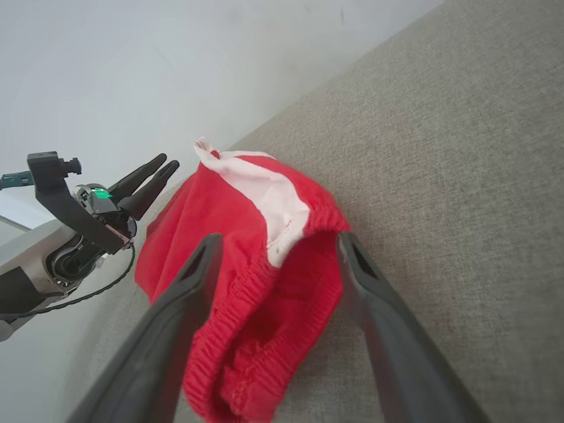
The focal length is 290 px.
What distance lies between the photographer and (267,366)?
0.109m

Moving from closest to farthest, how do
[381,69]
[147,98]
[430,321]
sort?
[430,321] < [381,69] < [147,98]

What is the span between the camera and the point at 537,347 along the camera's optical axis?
85 millimetres

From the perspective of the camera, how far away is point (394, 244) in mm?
130

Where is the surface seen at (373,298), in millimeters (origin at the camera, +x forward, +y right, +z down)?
(76, 25, 23)

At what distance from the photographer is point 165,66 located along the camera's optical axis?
0.460 m

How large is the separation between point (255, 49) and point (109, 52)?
0.236 metres

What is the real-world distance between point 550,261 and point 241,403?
11.8 centimetres

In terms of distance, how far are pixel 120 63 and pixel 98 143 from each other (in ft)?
0.796

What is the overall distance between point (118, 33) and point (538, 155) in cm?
52.4

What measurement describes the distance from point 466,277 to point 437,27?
169 mm

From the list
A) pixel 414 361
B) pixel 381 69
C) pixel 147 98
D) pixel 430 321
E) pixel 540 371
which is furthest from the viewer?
pixel 147 98

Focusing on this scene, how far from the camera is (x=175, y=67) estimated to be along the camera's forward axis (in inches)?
18.11

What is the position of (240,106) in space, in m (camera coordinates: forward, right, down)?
(0.509, -0.073, -0.185)

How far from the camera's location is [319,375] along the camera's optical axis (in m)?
0.129

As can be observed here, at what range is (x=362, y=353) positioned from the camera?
4.73 inches

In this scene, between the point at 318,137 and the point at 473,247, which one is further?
the point at 318,137

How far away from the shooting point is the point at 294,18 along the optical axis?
0.378 metres

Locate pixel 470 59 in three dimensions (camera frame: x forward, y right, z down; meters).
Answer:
(0.151, 0.102, -0.083)

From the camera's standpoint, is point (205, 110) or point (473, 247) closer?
point (473, 247)

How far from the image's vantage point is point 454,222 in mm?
117

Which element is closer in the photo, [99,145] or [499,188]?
[499,188]

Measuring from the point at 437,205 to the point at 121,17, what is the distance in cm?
48.9
